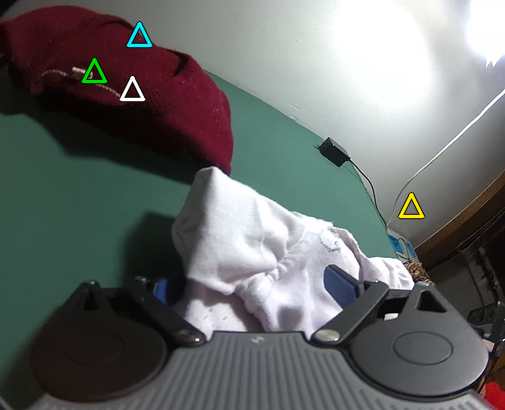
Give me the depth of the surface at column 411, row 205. 93.0cm
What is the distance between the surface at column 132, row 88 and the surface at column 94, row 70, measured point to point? 4.1cm
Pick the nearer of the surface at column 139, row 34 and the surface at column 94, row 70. the surface at column 94, row 70
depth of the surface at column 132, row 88 14.5cm
